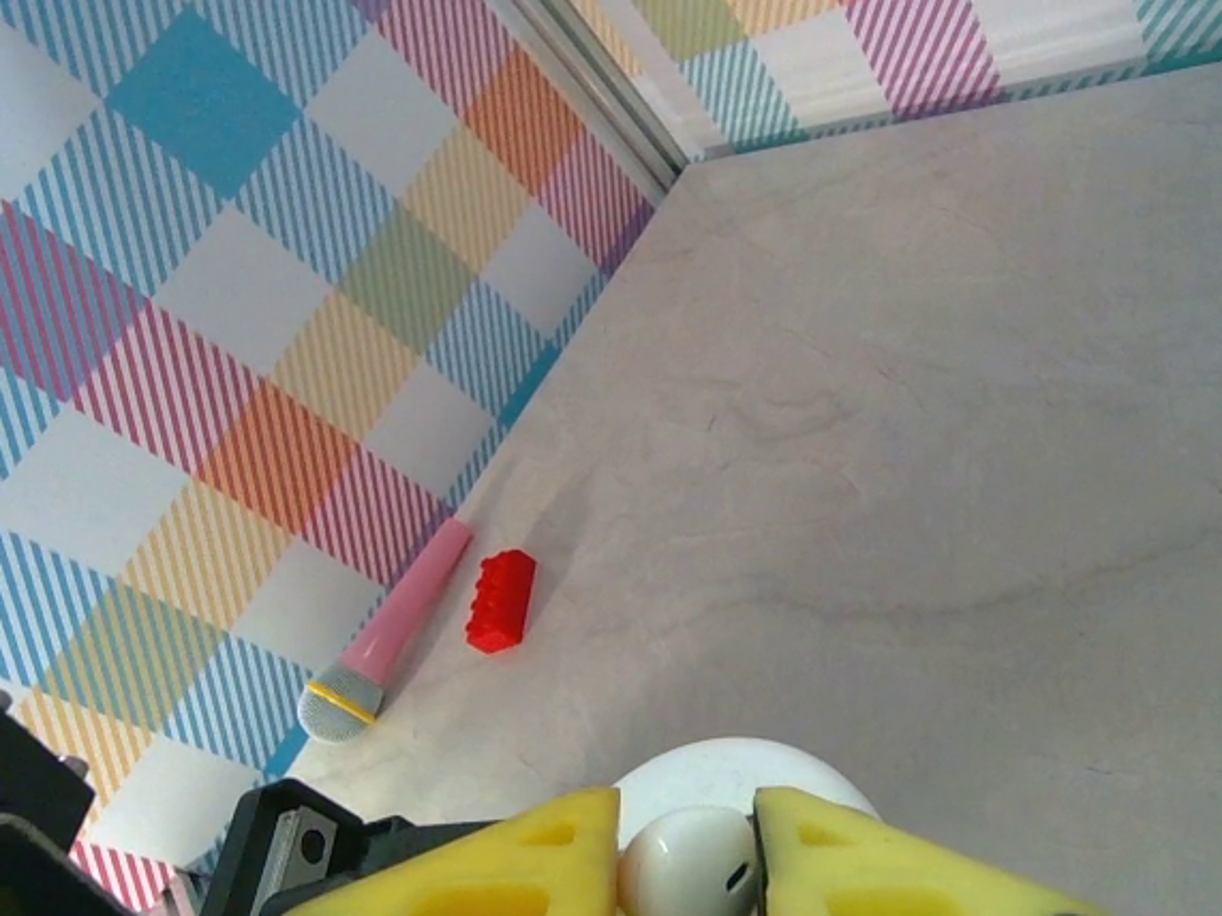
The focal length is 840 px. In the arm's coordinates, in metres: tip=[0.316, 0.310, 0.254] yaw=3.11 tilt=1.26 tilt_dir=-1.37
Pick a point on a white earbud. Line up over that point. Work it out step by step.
White earbud: at (690, 874)
Going straight down, the gripper lands at: (688, 833)
Gap right in the picture ≈ 0.005 m
Gap up in the picture ≈ -0.008 m
Picture right, in the arm's axes = (cos(yaw), sin(yaw)) = (cos(3.11), sin(3.11)) = (-1.000, 0.032)
Picture up, in the arm's axes = (-sin(yaw), cos(yaw)) = (-0.032, -1.000)
Move = gap right × picture right + gap up × picture up = 0.005 × (-1.000, 0.032) + (-0.008) × (-0.032, -1.000) = (-0.005, 0.008) m
New position = tip + move = (0.316, 0.310) + (-0.005, 0.008) = (0.311, 0.318) m
Distance to move = √((-0.005)² + 0.008²) = 0.009 m
Lined up already (within 0.02 m)? 0.009 < 0.02, so yes
